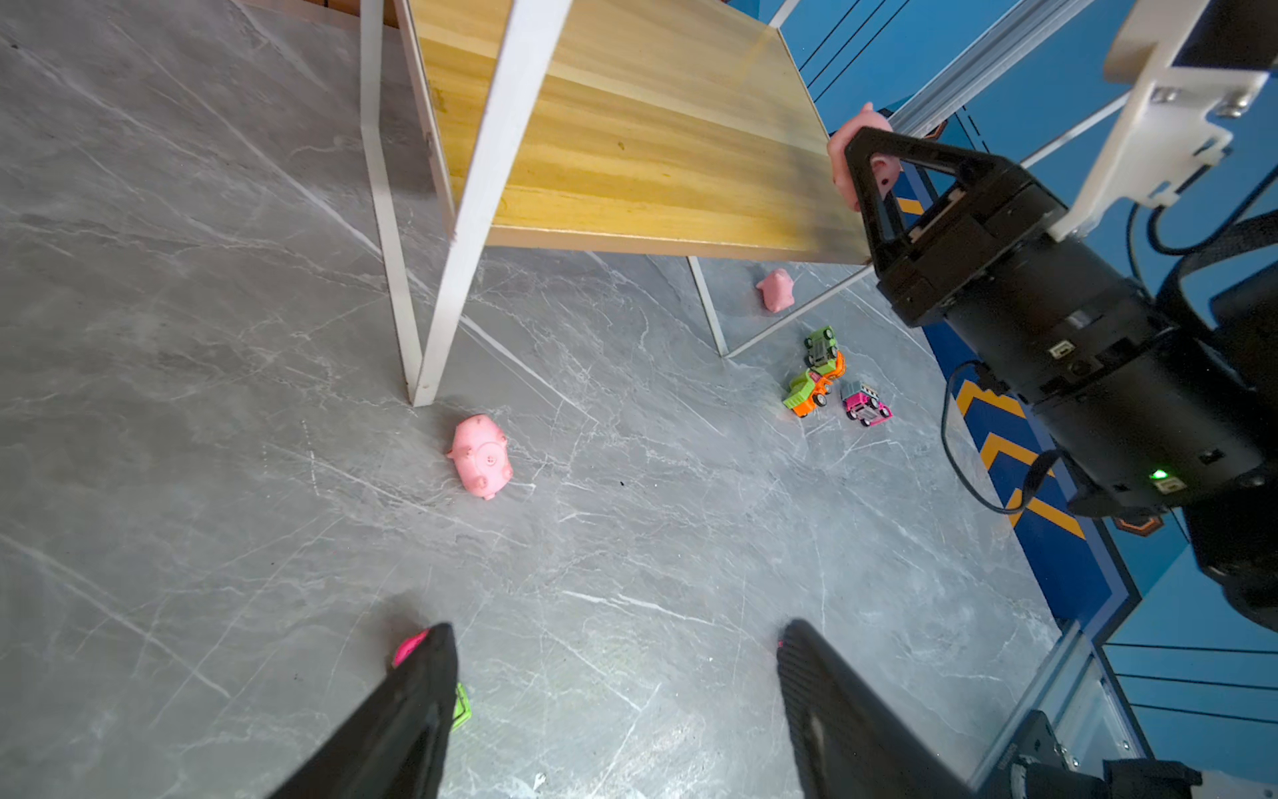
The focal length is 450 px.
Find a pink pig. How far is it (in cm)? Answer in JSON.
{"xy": [486, 473], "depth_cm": 26.5}
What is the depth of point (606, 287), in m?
0.396
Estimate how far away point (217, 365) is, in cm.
23.9
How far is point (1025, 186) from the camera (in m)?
0.190
